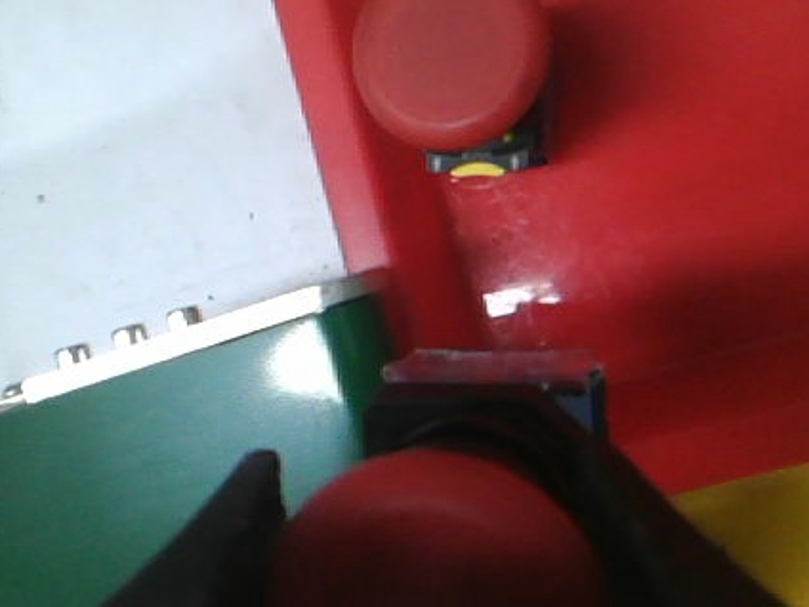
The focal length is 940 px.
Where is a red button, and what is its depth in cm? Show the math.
Location: (455, 27)
Edge pixels: (353, 49), (548, 49)
Size in the image = 548 - 353 = 195 px
Actual size ≈ 3.8 cm
Distance from the camera = focal length * actual size / size in the image = 940 * 3.8 / 195 = 18.3 cm
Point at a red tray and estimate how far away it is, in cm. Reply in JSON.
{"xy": [781, 218], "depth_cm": 23.7}
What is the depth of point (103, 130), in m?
0.277
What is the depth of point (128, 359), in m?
0.200
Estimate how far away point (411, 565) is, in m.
0.089
